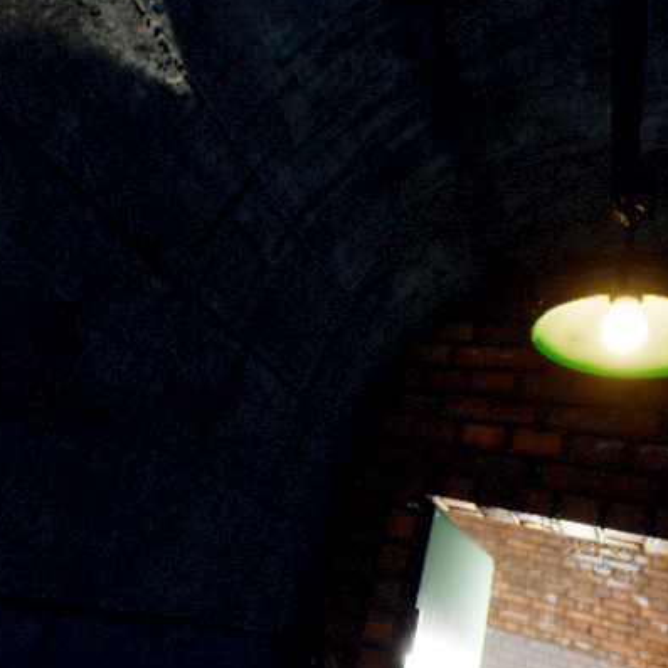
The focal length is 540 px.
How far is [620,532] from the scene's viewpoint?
1.51 meters

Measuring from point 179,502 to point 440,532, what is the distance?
102 cm

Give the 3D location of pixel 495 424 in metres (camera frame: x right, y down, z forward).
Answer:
(0.53, 0.30, 1.81)

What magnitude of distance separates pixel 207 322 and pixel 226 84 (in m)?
0.52

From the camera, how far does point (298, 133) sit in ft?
4.30

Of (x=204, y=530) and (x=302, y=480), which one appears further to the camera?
(x=302, y=480)

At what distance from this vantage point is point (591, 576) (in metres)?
5.53

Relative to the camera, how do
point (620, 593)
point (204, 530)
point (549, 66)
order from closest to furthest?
point (204, 530)
point (549, 66)
point (620, 593)

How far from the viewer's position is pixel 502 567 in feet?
19.3

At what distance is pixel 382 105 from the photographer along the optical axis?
139cm

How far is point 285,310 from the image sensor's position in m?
1.50

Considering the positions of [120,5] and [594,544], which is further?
[594,544]

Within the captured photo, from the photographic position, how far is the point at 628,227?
1.60m

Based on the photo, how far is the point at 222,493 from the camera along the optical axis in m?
1.35

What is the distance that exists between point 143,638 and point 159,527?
239 mm

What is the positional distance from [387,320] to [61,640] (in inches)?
53.0

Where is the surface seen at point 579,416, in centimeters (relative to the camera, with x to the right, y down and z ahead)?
(75, 26, 172)

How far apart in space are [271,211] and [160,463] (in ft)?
2.18

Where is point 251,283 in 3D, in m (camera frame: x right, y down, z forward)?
(-0.22, -0.13, 1.37)

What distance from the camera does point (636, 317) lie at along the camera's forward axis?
4.69 ft

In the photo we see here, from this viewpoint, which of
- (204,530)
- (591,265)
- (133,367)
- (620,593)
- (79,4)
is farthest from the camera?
(620,593)

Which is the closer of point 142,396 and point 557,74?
point 142,396

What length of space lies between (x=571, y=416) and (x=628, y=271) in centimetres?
58
